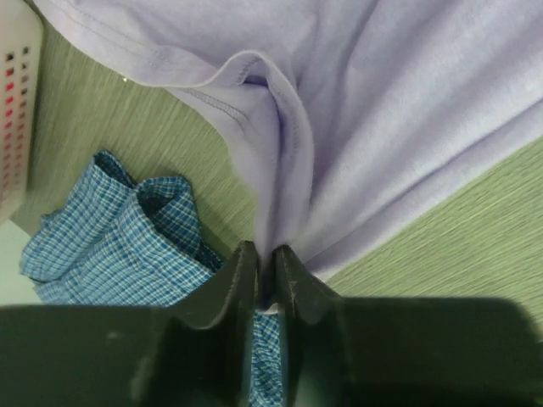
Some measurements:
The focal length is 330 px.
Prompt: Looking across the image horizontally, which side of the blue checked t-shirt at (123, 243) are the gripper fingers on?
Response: Right

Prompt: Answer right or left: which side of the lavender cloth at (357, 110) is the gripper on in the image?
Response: Left

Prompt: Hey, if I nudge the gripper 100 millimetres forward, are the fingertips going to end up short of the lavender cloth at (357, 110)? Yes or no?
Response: No

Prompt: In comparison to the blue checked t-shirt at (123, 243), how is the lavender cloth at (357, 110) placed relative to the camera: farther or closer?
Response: Closer

